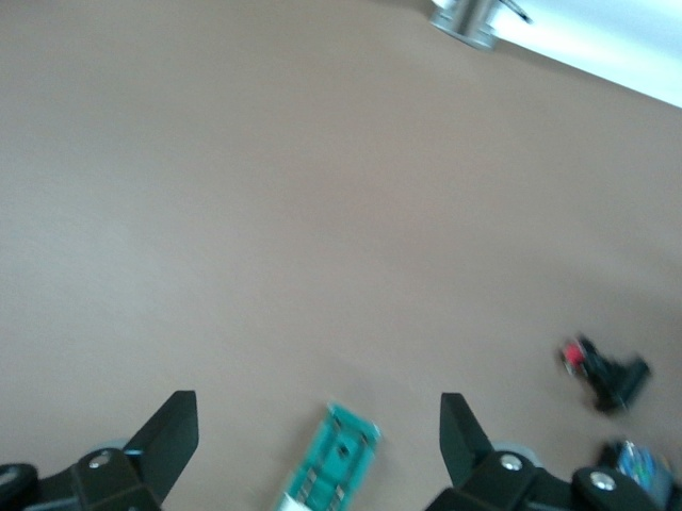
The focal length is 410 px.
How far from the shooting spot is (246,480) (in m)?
0.312

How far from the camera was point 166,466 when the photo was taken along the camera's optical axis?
0.125 meters

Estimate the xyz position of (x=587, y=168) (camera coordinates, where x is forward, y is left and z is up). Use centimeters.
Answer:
(47.3, -28.1, 10.6)

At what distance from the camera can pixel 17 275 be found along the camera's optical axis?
14.09 inches

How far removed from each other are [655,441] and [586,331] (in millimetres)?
102

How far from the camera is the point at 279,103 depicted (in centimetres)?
46.6

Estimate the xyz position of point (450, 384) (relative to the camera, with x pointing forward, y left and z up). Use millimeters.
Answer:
(356, -91, -108)

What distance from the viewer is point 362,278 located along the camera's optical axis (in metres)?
0.389

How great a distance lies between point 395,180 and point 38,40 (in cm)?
43.9

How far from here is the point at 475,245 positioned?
0.416m

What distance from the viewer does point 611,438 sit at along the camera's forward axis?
1.146 ft

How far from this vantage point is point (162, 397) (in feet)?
1.081

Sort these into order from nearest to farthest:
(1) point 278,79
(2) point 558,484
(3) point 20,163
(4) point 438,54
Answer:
(2) point 558,484 → (3) point 20,163 → (1) point 278,79 → (4) point 438,54

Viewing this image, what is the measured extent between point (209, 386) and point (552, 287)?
0.332m

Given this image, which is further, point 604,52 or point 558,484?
point 604,52

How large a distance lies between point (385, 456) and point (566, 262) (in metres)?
0.264

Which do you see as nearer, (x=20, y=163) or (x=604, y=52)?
(x=20, y=163)

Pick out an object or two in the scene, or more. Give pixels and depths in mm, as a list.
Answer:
- load switch [336,463]: 280 mm
